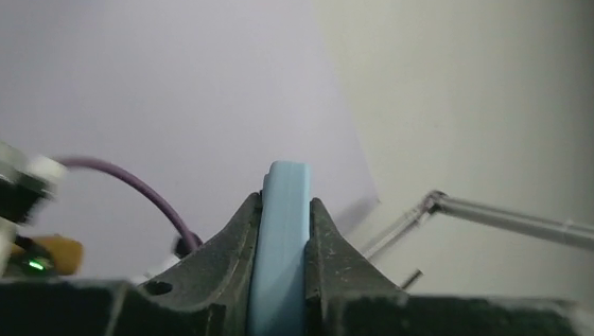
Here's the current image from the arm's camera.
[request] The spot at pixel <87, 128>: more than 0.3 m from the lens or not? (Y/N)
[reply] Y
[request] Range to the spot at pixel <343, 36>? Round it.
[reply] approximately 0.98 m
[request] Measure how far the spot at pixel <87, 128> and the spot at pixel <301, 240> are from each other. Round it.
[reply] approximately 0.67 m
[request] between the spot at pixel <346, 124> and the spot at pixel <460, 252> which is further from camera
[reply] the spot at pixel <460, 252>
